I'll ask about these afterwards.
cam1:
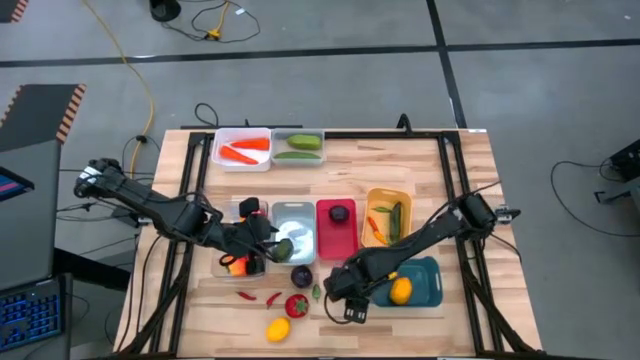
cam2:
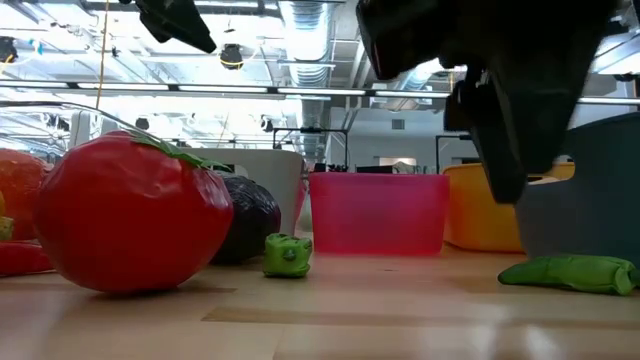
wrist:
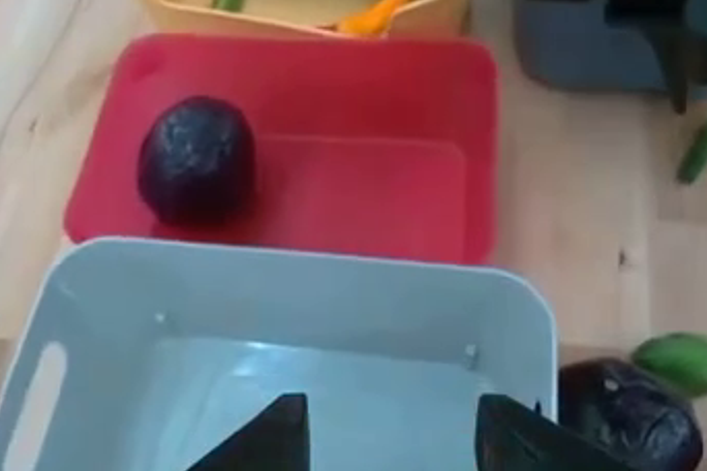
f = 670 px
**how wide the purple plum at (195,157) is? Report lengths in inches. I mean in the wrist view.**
2.1 inches

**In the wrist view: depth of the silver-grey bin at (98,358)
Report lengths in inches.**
11.5 inches

